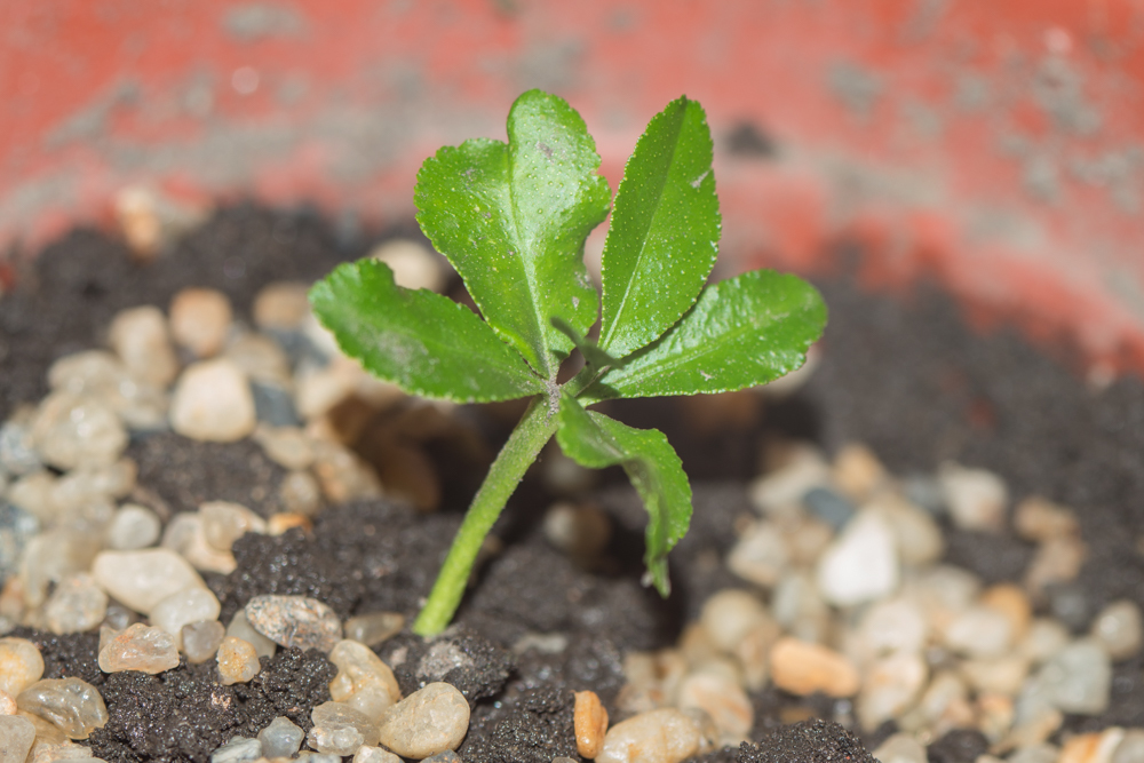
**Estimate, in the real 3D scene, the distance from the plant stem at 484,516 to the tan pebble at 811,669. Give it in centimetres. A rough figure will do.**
Around 4 centimetres.

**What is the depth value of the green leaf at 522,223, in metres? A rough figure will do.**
Around 0.10 metres.

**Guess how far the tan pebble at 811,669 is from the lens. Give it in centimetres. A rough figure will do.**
12 centimetres from the camera.

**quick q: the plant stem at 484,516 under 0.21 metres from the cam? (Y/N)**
Y

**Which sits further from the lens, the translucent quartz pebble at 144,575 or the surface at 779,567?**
I think the surface at 779,567.

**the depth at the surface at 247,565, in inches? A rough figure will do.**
Looks like 4 inches.

